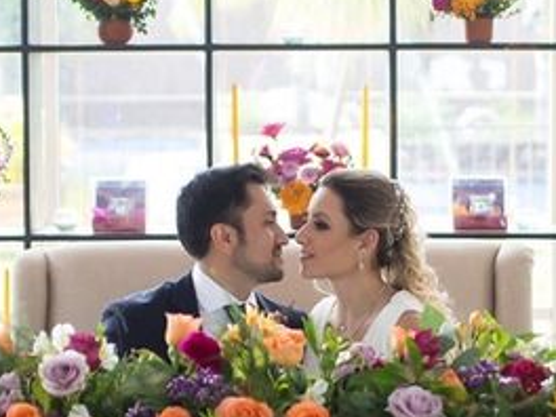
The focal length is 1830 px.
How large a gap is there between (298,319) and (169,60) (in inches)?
53.7

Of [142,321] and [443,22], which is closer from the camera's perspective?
[142,321]

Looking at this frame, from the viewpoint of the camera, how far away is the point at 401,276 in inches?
148

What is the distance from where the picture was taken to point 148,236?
4581 millimetres

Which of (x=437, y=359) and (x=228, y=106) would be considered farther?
(x=228, y=106)

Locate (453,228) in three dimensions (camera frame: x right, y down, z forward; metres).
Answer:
(0.45, 0.05, 4.67)

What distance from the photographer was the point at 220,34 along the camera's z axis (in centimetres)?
508

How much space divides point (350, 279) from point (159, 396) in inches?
66.3

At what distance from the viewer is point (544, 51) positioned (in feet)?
16.0

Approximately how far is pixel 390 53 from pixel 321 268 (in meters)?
1.01

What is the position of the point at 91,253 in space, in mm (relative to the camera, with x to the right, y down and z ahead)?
(-442, 107, 4340)

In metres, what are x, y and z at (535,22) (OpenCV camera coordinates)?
(0.72, -0.52, 5.13)

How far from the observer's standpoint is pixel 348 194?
3.74 metres

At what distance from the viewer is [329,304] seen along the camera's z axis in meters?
3.96

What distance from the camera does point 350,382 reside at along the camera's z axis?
210 centimetres

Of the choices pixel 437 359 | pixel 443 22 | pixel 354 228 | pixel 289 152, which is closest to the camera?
pixel 437 359

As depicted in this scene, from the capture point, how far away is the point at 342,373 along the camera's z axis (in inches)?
84.0

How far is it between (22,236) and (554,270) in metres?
1.47

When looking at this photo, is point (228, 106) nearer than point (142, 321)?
No

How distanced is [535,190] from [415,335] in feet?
10.3

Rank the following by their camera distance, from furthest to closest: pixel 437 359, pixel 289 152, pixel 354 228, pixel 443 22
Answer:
pixel 443 22, pixel 289 152, pixel 354 228, pixel 437 359

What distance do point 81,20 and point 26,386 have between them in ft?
10.5

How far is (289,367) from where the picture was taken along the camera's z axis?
6.95ft
